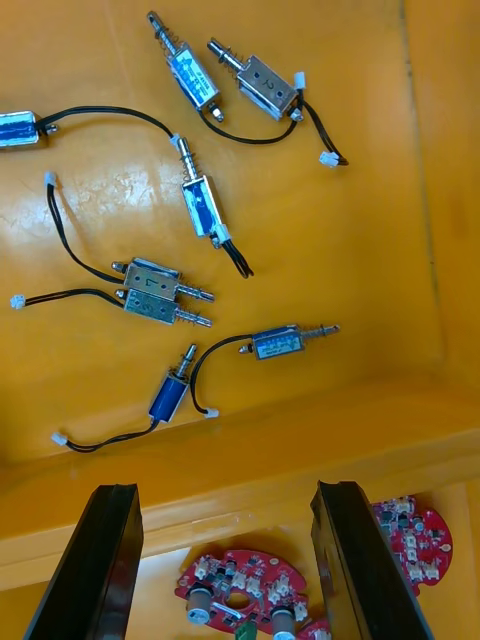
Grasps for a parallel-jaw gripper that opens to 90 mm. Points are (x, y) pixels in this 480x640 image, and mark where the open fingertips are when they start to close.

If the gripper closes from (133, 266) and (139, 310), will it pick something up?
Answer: No

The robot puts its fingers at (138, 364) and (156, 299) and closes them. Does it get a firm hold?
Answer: No

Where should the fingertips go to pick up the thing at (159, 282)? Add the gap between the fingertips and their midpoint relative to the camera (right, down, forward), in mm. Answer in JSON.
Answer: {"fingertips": [[152, 333], [178, 252]], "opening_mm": 51, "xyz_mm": [-39, -10, 232]}

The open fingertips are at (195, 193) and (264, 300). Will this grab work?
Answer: Yes

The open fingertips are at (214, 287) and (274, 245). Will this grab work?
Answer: Yes

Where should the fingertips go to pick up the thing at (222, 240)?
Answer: [[209, 262], [253, 234]]

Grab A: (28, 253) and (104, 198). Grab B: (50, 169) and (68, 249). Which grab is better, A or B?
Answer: A

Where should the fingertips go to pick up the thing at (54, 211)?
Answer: [[52, 251], [92, 224]]

